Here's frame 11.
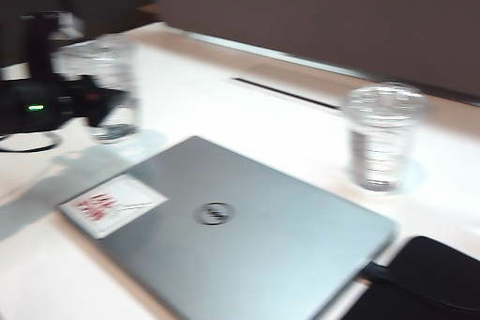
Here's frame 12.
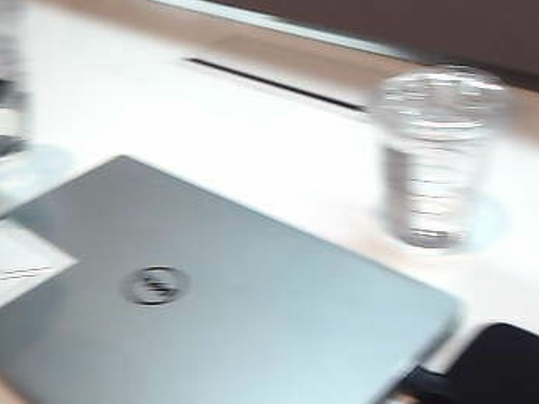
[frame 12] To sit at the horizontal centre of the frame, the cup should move left.
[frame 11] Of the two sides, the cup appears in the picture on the right.
